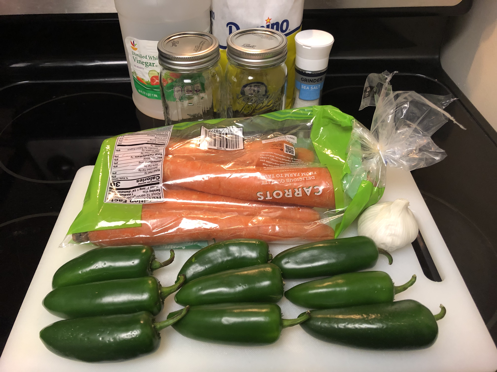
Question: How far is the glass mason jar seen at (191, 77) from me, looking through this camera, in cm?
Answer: 57.4 cm.

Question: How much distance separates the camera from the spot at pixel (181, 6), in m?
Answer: 0.589 m.

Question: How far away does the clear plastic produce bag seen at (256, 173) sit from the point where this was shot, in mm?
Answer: 534 mm.

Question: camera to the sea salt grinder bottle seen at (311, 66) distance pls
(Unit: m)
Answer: 0.599 m.

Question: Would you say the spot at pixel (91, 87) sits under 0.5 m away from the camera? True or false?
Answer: False.

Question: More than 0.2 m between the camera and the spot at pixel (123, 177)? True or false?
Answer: True.

